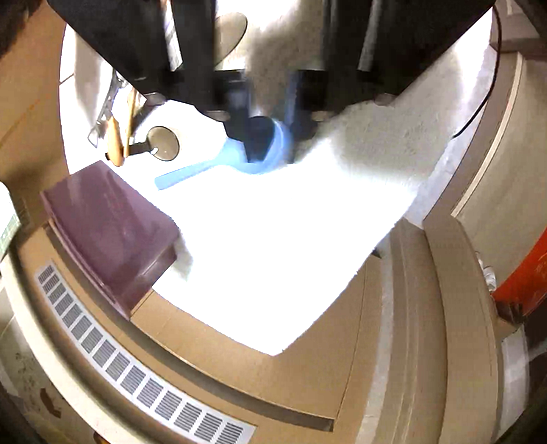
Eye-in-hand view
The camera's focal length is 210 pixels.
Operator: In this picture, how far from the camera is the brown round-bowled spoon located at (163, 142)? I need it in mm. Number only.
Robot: 155
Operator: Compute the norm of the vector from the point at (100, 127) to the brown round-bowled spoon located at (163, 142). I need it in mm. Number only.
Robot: 129
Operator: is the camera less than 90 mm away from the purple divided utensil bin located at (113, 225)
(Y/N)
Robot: N
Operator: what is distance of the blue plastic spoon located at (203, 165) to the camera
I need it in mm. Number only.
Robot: 157
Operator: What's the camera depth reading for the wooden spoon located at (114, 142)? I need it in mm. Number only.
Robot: 172
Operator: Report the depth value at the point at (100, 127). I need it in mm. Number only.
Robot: 176
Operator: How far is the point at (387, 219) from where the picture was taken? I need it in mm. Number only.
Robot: 125
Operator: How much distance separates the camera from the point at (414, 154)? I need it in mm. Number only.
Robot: 97
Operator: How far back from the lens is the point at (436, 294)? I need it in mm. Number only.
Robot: 370
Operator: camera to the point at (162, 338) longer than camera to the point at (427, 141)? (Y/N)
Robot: Y
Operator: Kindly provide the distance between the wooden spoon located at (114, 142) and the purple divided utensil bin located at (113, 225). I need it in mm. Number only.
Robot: 91
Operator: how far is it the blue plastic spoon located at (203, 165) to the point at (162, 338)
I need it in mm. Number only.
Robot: 340
